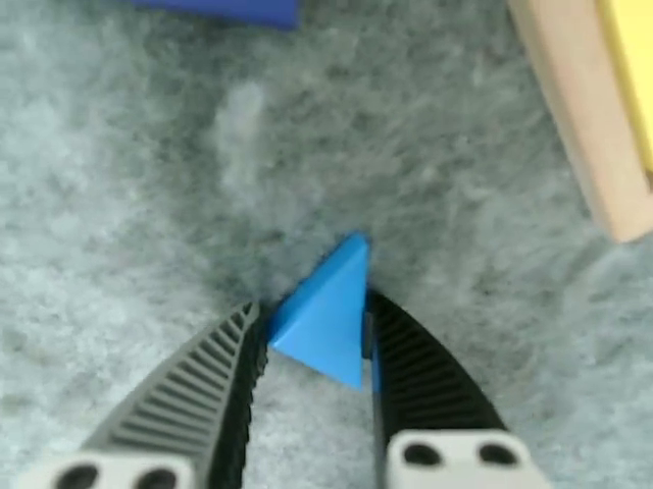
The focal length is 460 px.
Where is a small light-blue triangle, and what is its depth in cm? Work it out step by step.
Pixel: (324, 315)
Endpoints: (278, 306), (365, 311)
Span in pixels = √((365 − 278)² + (311 − 306)²) = 87 px
Actual span ≈ 2.1 cm
Depth = focal length × actual span / span in pixels = 460 × 2.1 / 87 = 11.1 cm
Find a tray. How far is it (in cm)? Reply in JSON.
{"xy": [582, 122], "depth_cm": 9.2}
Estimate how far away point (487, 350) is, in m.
0.130
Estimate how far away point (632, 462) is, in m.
0.170
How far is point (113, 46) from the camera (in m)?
0.079
